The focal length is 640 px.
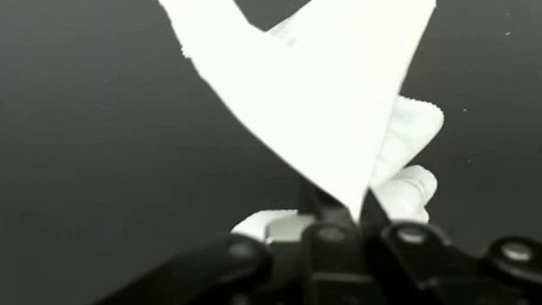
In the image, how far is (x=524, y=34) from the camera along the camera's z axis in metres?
0.474

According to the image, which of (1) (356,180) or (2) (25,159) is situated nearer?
(1) (356,180)

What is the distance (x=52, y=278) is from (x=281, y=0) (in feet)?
0.997

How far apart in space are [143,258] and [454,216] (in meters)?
0.250

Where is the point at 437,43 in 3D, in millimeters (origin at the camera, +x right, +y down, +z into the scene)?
(121, -80, 481)

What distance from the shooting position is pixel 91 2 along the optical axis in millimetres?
508

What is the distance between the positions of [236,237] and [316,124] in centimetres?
5.2

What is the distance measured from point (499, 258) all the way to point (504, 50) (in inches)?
15.16

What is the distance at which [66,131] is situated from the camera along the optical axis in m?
0.525

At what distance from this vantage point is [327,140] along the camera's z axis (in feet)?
0.542

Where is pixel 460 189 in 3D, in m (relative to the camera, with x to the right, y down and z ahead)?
(0.140, 0.028, 0.494)

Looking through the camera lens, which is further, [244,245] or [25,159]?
[25,159]

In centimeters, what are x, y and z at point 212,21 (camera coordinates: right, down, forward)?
(-1.6, -3.6, 17.4)

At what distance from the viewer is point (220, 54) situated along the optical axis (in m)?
0.175

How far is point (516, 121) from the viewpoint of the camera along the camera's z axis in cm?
48.2

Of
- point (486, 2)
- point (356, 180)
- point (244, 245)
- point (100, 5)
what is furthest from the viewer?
point (100, 5)

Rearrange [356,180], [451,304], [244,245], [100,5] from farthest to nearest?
[100,5], [356,180], [244,245], [451,304]

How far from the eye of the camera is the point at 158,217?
0.525 metres

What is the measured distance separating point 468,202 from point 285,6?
20.2 centimetres

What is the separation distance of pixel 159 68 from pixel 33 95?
112mm

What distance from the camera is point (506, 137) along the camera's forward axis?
0.484m

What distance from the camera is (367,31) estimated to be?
175mm

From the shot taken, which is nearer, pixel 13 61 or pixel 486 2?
pixel 486 2
